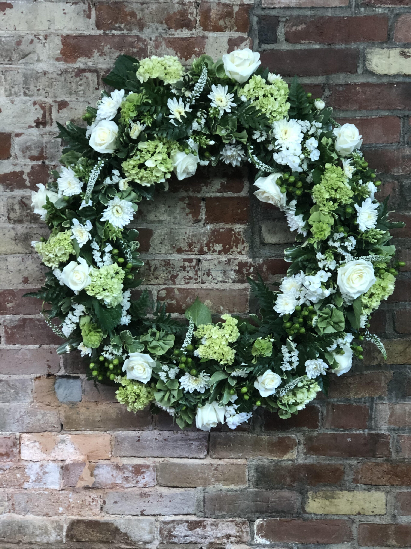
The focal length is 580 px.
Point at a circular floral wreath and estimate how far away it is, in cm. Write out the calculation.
Position in the image: (285, 178)
Edges: (151, 58), (282, 417)
Size in the image = sqrt((282 - 151)^2 + (417 - 58)^2) = 382 px
Physical size: about 74.4 cm
Depth = focal length * physical size / size in the image = 580 * 74.4 / 382 = 113.0 cm
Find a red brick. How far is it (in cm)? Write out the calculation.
Position in the image: (336, 29)
Edges: (285, 29), (387, 27)
Size in the image = sqrt((387 - 285)^2 + (29 - 27)^2) = 102 px
Physical size: about 20.8 cm
Depth = focal length * physical size / size in the image = 580 * 20.8 / 102 = 118.3 cm
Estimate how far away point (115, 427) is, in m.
1.257
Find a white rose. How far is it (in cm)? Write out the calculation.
Position in the image: (355, 277)
Edges: (340, 290), (372, 264)
Size in the image = sqrt((372 - 340)^2 + (290 - 264)^2) = 41 px
Physical size: about 7.8 cm
Depth = focal length * physical size / size in the image = 580 * 7.8 / 41 = 110.3 cm
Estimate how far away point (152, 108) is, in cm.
109.3
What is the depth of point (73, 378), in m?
1.253
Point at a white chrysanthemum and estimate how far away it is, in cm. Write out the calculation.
Position in the image: (118, 212)
Edges: (101, 218), (132, 208)
Size in the image = sqrt((132 - 101)^2 + (218 - 208)^2) = 33 px
Physical size: about 6.2 cm
Depth = focal length * physical size / size in the image = 580 * 6.2 / 33 = 109.0 cm
